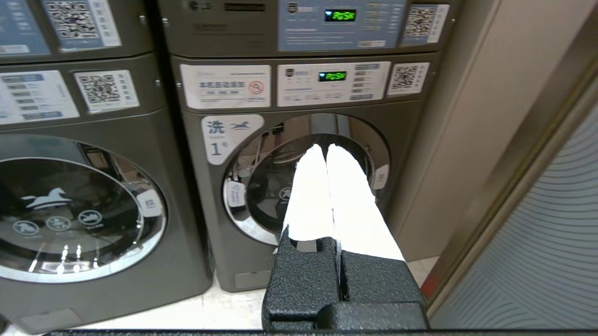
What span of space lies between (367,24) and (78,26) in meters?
0.57

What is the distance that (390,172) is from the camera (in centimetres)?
102.4

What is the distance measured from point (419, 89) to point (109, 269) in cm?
109.9

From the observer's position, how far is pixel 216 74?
0.66 metres

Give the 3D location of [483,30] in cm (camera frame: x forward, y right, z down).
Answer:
(73.0, 45.1, -34.4)

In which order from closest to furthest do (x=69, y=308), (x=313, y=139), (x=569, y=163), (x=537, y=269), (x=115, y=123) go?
(x=569, y=163) → (x=537, y=269) → (x=115, y=123) → (x=313, y=139) → (x=69, y=308)

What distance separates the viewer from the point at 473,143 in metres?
1.00

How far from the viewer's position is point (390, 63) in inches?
29.18

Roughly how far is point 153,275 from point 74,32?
2.695 ft

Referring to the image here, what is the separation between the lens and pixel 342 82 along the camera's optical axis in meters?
0.74

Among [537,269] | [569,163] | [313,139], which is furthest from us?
[313,139]

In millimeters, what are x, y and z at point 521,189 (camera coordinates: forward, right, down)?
(533, 395, 35)

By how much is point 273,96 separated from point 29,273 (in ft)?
2.91

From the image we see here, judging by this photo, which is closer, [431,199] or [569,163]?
[569,163]

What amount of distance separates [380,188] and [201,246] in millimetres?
678

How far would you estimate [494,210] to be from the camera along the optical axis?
583 millimetres

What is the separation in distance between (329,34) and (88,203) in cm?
76.3

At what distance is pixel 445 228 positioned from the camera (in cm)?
133.6

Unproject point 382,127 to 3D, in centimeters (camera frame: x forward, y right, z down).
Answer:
(88.1, 24.1, -12.4)

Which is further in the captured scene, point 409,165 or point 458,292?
point 409,165

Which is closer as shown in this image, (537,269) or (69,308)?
(537,269)

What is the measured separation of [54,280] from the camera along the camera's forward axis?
3.029ft

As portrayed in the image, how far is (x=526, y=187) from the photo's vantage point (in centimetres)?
52.6
